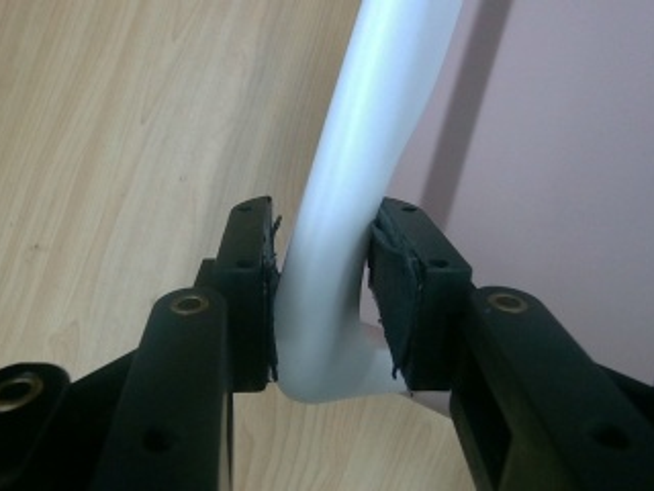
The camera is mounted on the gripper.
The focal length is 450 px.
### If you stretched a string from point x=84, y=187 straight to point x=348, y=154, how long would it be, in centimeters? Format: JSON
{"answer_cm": 33.5}

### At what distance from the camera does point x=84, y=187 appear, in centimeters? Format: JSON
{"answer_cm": 35.8}

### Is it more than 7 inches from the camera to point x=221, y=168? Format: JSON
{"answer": true}

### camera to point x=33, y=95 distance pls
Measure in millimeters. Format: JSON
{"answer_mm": 366}

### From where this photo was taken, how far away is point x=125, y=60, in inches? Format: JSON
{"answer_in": 14.4}

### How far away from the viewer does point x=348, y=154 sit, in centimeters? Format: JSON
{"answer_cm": 9.8}

